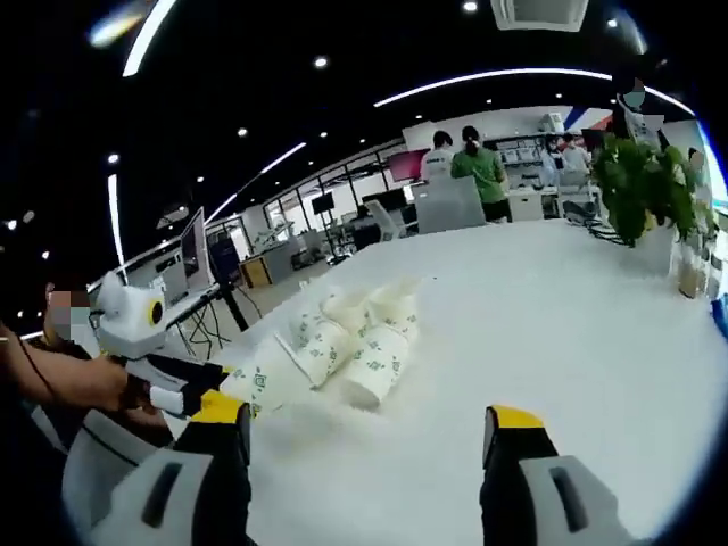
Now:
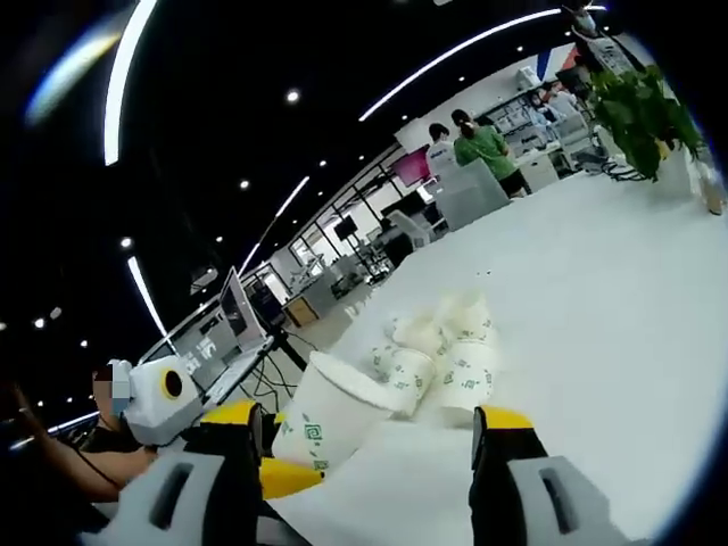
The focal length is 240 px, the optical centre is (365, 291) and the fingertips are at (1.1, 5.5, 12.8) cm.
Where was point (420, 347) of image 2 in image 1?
[343, 323]
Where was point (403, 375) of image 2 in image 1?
[320, 344]
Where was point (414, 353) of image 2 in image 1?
[335, 326]
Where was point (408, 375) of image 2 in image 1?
[325, 346]
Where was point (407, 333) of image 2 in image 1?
[336, 308]
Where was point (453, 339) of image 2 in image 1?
[376, 324]
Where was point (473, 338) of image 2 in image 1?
[395, 327]
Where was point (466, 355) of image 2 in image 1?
[381, 339]
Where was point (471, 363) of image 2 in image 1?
[382, 347]
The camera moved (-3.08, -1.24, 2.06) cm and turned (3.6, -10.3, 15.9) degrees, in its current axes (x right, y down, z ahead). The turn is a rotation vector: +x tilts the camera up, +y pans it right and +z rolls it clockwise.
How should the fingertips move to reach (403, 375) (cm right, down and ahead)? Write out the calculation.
Match in image 1: (320, 344)
Lens distortion: too large to triangulate
Estimated depth ≈ 30.7 cm
Right of the camera ≈ 5.1 cm
Down from the camera ≈ 11.3 cm
From the fingertips = (right, down, depth) - fingertips = (5.1, 11.3, 30.7) - (1.1, 5.5, 12.8) = (4.0, 5.8, 17.9) cm
Between the fingers? no
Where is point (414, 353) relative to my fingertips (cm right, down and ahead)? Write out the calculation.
Match in image 1: (335, 326)
Lens distortion: too large to triangulate
Estimated depth ≈ 32.4 cm
Right of the camera ≈ 6.9 cm
Down from the camera ≈ 8.6 cm
From the fingertips = (right, down, depth) - fingertips = (6.9, 8.6, 32.4) - (1.1, 5.5, 12.8) = (5.8, 3.1, 19.6) cm
Between the fingers? no
